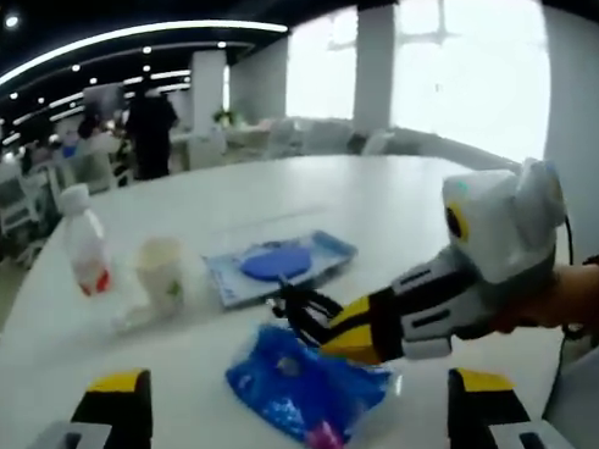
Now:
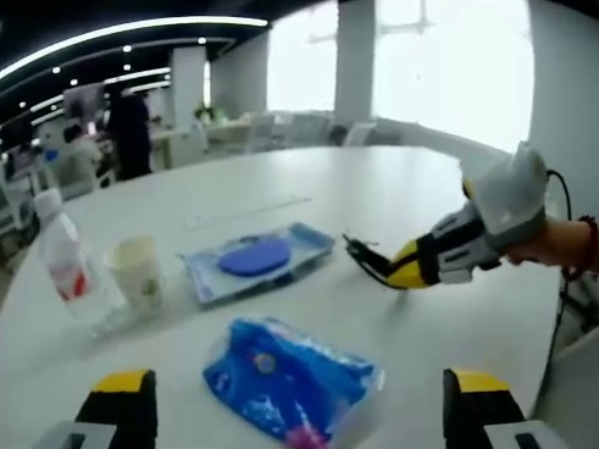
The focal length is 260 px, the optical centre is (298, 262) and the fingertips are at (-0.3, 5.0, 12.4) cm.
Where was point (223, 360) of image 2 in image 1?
[247, 362]
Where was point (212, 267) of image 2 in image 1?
[235, 271]
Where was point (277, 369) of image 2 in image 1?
[301, 372]
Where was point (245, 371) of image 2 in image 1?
[268, 373]
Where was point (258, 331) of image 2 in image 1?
[283, 336]
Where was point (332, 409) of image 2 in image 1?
[351, 412]
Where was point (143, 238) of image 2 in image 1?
[168, 239]
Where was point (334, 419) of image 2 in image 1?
[353, 421]
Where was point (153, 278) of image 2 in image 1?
[177, 279]
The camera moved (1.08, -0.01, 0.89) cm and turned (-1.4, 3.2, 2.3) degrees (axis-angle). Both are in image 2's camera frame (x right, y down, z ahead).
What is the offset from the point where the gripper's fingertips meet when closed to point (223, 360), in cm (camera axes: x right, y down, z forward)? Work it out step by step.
Same point in image 1: (247, 362)
Lens distortion: too large to triangulate
Estimated depth ≈ 21.3 cm
Right of the camera ≈ -6.7 cm
Down from the camera ≈ 8.7 cm
From the fingertips = (right, down, depth) - fingertips = (-6.7, 8.7, 21.3) - (-0.3, 5.0, 12.4) = (-6.4, 3.7, 8.9) cm
Between the fingers? no
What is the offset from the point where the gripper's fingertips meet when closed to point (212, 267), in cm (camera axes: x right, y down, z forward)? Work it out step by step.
Same point in image 1: (235, 271)
Lens distortion: small
Without the rotation = (235, 271) rotated by (1.4, -3.2, -2.3) degrees = (220, 268)
Disparity in x = 220 - 212 = 8 px, too small to triangulate
Estimated depth ≈ 34.7 cm
Right of the camera ≈ -11.8 cm
Down from the camera ≈ 0.7 cm
From the fingertips = (right, down, depth) - fingertips = (-11.8, 0.7, 34.7) - (-0.3, 5.0, 12.4) = (-11.5, -4.3, 22.3) cm
Between the fingers? no
